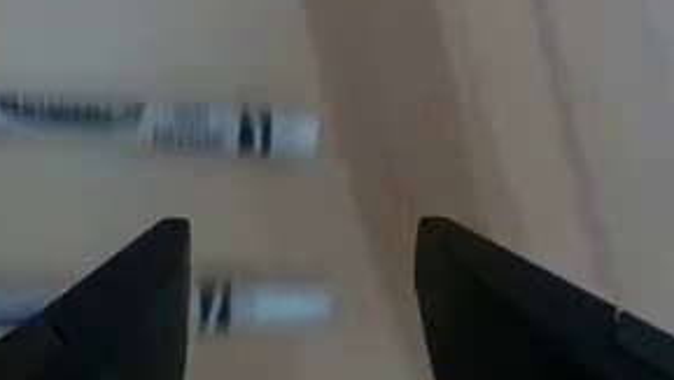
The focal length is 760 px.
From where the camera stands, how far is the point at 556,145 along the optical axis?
16.7 centimetres

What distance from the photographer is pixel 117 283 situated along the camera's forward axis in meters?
0.081

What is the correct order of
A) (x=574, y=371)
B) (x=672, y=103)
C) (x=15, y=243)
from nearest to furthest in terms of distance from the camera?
(x=574, y=371) < (x=15, y=243) < (x=672, y=103)

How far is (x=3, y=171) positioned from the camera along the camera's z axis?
148 mm

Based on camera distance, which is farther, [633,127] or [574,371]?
[633,127]

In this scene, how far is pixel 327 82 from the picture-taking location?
6.20 inches

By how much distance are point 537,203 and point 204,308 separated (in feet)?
0.241

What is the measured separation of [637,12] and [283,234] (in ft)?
0.292

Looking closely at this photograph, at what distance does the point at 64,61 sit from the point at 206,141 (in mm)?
33

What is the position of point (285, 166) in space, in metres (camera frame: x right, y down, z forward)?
(-0.011, -0.005, 0.158)

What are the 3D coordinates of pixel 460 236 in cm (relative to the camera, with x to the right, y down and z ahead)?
(1.5, 0.6, 10.2)

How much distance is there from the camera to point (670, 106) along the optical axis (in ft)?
0.559

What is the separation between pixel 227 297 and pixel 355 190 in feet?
0.114

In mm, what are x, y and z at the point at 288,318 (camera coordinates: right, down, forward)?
(-11, 26, 161)

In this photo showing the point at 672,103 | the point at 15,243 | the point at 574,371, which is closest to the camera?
the point at 574,371

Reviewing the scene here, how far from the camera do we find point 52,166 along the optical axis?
0.150 m

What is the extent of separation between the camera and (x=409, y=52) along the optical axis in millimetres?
160

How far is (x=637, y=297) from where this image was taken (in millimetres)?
173

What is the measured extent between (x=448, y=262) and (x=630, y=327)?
0.024 m

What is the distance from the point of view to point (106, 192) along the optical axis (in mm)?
152

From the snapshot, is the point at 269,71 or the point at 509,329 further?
the point at 269,71

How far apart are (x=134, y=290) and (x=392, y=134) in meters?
0.091
